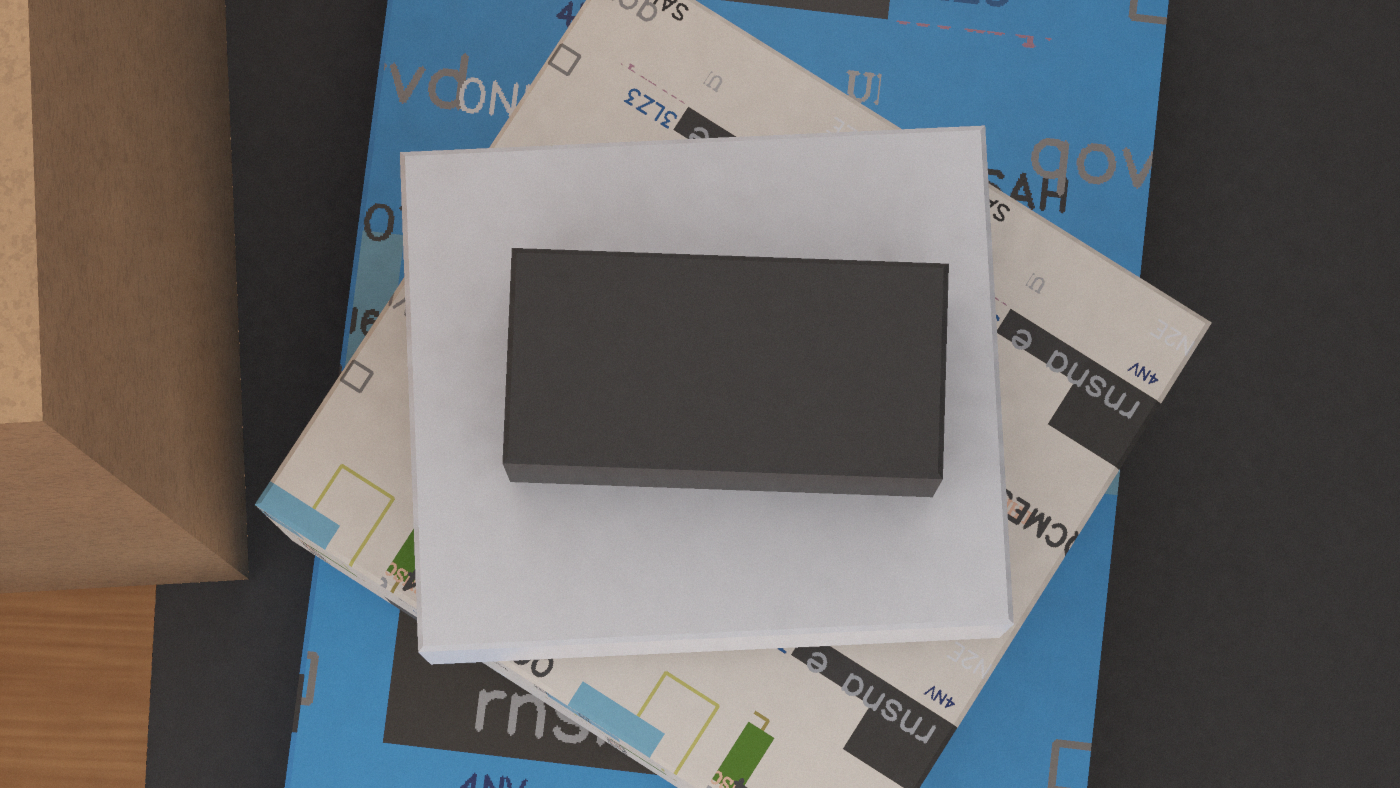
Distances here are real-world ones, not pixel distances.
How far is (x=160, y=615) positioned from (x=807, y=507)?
157mm

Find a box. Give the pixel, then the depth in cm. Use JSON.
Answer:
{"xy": [726, 372], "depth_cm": 55.4}

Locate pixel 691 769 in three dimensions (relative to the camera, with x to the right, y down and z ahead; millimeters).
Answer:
(-1, 58, 601)

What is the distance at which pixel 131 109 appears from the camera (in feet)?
1.85

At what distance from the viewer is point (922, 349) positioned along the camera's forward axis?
554mm

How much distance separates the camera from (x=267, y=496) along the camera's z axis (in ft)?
1.99

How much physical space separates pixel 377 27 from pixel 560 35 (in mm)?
41

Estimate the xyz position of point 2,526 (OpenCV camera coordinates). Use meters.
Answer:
(-0.104, 0.020, 0.580)

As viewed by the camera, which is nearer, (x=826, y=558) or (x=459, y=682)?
(x=826, y=558)

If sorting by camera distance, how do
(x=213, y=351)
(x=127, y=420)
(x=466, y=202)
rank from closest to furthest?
(x=127, y=420) → (x=466, y=202) → (x=213, y=351)

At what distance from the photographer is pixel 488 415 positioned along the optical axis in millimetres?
578

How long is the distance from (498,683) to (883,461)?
13.1cm

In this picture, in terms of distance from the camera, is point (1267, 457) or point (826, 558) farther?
point (1267, 457)

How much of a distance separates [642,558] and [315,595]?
0.10 metres

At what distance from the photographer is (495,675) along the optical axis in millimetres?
662

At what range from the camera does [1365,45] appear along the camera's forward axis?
700 millimetres

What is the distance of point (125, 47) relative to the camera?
0.56 metres

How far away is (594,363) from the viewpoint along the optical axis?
554 millimetres
